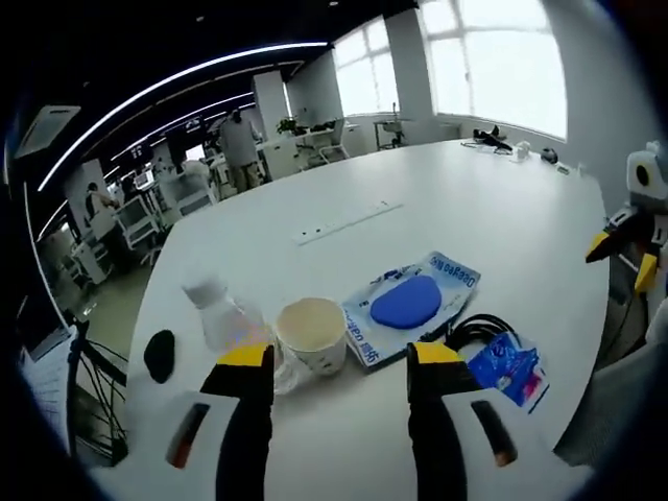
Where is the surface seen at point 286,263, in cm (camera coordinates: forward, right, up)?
(42.2, -10.6, -2.9)

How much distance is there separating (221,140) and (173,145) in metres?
0.771

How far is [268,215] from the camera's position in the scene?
631 mm

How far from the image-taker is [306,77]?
4.483 m

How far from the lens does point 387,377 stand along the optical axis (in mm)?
216

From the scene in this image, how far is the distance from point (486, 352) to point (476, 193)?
1.743ft

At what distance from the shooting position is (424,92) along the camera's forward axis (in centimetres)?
220.1

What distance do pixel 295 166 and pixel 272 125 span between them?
281.0 centimetres

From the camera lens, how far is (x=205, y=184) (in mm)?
2033

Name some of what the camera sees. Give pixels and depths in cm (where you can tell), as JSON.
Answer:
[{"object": "paper cup", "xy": [313, 334], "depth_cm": 19.6}, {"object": "white table", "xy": [459, 198], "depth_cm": 54.0}, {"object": "coiled black cable", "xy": [478, 332]}, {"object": "blue packet", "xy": [508, 367], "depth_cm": 15.6}, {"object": "clear bottle", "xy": [221, 318]}, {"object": "wipes pack", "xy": [412, 305], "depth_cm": 28.1}]

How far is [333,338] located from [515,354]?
0.204 meters

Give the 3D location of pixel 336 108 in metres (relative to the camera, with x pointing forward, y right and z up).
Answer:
(4.146, -0.091, 3.105)

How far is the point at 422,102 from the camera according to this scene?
2.331 m

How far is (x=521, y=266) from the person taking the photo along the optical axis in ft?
0.987

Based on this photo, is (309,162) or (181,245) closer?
(181,245)

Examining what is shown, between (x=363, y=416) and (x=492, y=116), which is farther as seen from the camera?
(x=492, y=116)

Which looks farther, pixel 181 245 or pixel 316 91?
pixel 316 91

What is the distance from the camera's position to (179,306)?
0.355 metres
